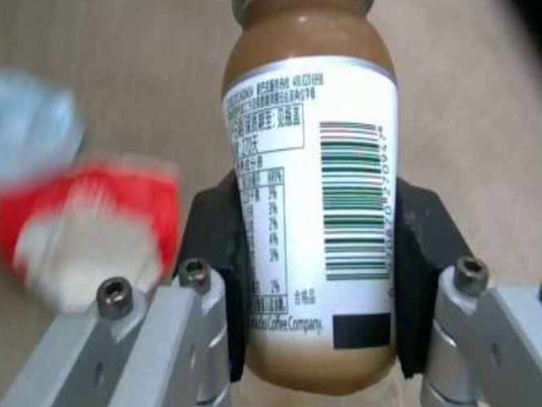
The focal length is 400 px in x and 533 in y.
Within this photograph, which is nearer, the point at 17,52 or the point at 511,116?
the point at 17,52

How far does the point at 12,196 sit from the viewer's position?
297 millimetres

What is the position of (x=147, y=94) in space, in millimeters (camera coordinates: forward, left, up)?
(435, 135, 90)

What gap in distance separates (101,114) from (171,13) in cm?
16.6

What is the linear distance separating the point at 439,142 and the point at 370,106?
0.68 metres

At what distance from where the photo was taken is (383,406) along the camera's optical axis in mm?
414

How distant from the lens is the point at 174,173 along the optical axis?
1.336ft

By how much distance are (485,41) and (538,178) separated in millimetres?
356

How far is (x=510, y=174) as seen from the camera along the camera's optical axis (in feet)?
2.64

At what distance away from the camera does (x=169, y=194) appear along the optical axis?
350mm

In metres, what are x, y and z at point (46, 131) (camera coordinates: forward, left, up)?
(0.318, 0.179, 0.043)

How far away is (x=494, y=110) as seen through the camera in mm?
903

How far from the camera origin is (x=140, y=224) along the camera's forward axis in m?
0.32

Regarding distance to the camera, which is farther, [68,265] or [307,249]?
[68,265]

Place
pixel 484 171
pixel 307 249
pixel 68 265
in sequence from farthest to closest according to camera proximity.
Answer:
pixel 484 171
pixel 68 265
pixel 307 249

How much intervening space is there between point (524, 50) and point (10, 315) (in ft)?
4.69

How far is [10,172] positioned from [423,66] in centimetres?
74.9

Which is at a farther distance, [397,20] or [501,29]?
[501,29]

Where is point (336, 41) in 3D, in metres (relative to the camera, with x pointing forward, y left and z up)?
(0.098, -0.016, 0.030)

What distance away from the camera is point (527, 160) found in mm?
884

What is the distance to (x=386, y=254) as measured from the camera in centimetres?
10.1

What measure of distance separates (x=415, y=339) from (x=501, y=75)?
1.12 m

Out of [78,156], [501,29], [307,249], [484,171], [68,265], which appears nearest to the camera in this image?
[307,249]
